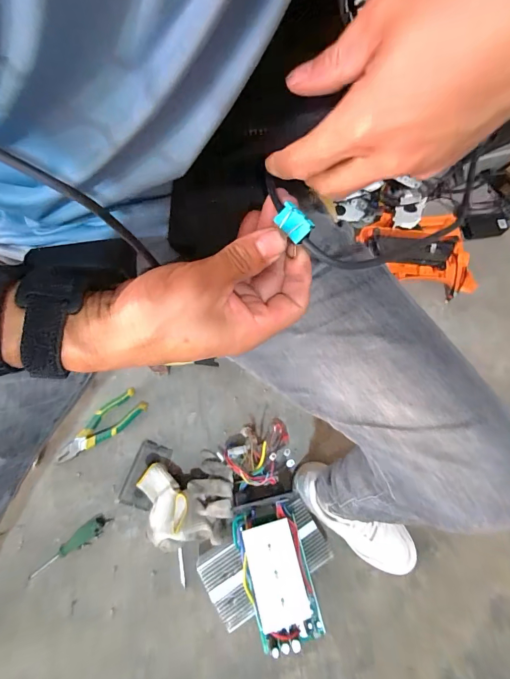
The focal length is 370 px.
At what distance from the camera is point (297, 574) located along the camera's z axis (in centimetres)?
60.3

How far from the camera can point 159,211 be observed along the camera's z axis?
279mm

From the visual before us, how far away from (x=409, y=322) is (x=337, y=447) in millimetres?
460

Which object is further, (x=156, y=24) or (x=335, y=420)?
(x=335, y=420)

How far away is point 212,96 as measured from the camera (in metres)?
0.19

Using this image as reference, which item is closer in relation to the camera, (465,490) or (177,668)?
(465,490)

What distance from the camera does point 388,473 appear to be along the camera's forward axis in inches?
13.81

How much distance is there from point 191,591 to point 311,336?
62.2 cm

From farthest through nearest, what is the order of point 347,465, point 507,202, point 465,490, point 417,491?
point 507,202 > point 347,465 > point 417,491 > point 465,490

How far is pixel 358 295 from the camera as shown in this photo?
32.1 centimetres

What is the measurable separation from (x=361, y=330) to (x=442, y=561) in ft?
2.11

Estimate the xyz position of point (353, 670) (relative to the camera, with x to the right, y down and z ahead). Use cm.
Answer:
(17.5, 58.6, 65.6)

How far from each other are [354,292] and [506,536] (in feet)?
2.32

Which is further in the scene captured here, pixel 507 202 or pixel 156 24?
pixel 507 202

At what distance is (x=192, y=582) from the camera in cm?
69.9

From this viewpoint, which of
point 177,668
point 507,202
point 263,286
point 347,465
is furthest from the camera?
point 507,202

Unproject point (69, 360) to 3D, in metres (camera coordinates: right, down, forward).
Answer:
(-0.106, 0.012, 0.211)

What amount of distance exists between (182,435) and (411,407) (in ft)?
1.83

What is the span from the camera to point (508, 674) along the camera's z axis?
2.139 ft

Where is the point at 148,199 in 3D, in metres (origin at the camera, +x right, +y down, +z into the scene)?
(-0.079, -0.104, 0.275)

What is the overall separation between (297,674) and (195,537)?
297 mm

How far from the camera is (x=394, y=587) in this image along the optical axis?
695 mm

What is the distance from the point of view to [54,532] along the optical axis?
71.2cm
